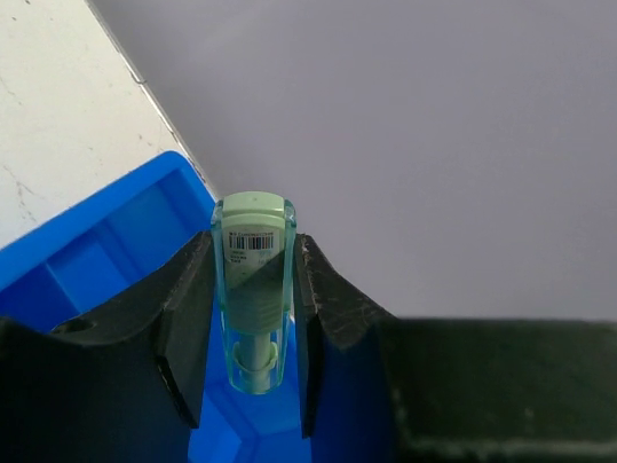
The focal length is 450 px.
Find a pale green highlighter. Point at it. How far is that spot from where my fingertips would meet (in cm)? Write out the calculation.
Where the fingertips would meet: at (254, 243), depth ~ 14.9 cm
Pale green highlighter: at (252, 222), depth ~ 13.3 cm
Forward = object depth - fingertip depth = 13.3 - 14.9 = -1.6 cm
Right of the fingertips ~ 0.0 cm
Down from the fingertips ~ -0.8 cm
Distance = sqrt(forward**2 + right**2 + down**2) = sqrt((-1.6)**2 + 0.0**2 + (-0.8)**2) = 1.8 cm
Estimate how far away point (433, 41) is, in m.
0.37
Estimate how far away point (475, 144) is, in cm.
38.9
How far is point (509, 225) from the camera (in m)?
0.41
